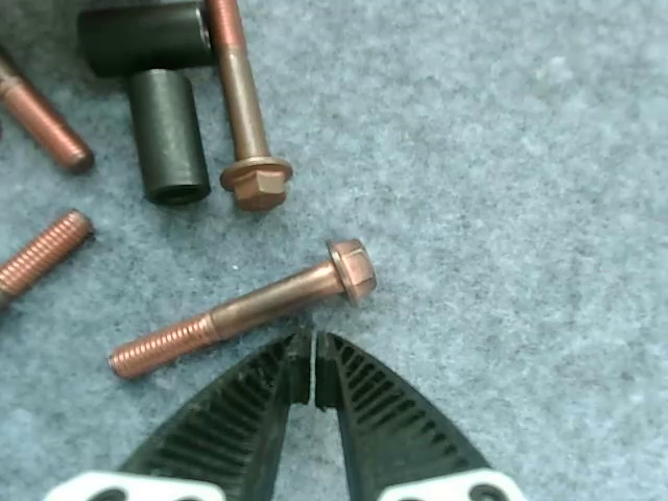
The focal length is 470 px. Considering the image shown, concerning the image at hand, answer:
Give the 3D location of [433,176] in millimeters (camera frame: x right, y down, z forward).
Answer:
(27, -23, 147)

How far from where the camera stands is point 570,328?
0.144 m

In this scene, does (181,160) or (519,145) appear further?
(519,145)

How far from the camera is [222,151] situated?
14.3 centimetres

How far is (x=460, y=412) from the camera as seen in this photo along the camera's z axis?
0.138 m

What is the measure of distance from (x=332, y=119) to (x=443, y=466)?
0.105m

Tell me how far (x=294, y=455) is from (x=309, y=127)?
0.097 meters

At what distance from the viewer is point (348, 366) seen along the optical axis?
0.111 m

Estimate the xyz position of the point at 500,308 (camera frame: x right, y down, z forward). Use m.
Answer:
(0.047, 0.017, 0.144)

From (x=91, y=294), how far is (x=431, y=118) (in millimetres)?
115

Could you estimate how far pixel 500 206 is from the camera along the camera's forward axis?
0.148 meters

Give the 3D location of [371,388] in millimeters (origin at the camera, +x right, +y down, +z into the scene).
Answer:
(6, 31, 106)

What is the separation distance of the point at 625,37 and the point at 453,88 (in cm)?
6.5

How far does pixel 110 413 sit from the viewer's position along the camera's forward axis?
13.0cm

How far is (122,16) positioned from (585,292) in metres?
0.159

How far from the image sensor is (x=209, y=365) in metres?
0.134

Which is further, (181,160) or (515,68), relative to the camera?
(515,68)

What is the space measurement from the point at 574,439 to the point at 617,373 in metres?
0.024

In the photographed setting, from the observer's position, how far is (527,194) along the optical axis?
0.149m

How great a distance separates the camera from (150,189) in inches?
5.02

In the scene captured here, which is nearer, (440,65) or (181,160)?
(181,160)
